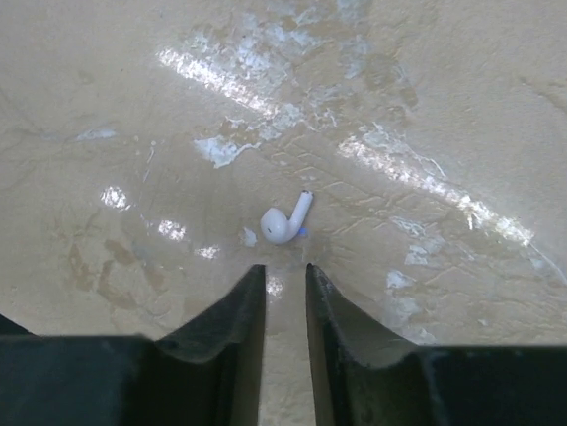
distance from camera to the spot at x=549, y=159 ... 0.181 m
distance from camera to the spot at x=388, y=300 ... 0.191 m
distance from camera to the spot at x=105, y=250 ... 0.212 m
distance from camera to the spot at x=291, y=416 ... 0.199 m
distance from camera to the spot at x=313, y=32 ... 0.196 m
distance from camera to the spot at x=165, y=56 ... 0.207 m
